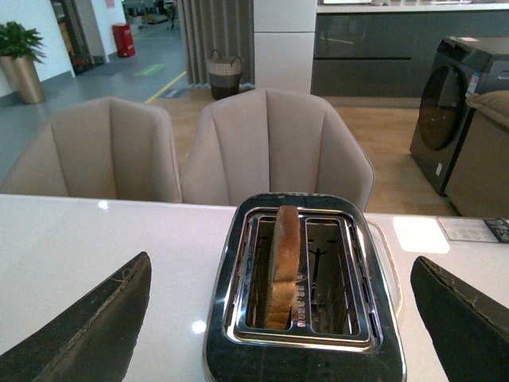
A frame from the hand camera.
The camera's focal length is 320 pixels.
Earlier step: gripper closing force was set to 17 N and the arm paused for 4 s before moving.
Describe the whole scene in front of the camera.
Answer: A toaster with a dark body and shiny metal top sits on a white table, with a slice of bread standing in one of its slots. Two beige upholstered chairs are behind the table, and dark gripper fingers show at the lower left and right edges. Farther back are a front-loading washing machine, cabinets, a dark basket and a plant in a tall pot.
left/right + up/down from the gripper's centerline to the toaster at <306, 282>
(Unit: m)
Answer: Slide 0.039 m to the right and 0.141 m down.
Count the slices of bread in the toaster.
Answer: One slice.
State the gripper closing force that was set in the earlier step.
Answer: The gripper closing force was set to 17 N.
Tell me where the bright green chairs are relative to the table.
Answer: The chairs behind the table are beige, not bright green.
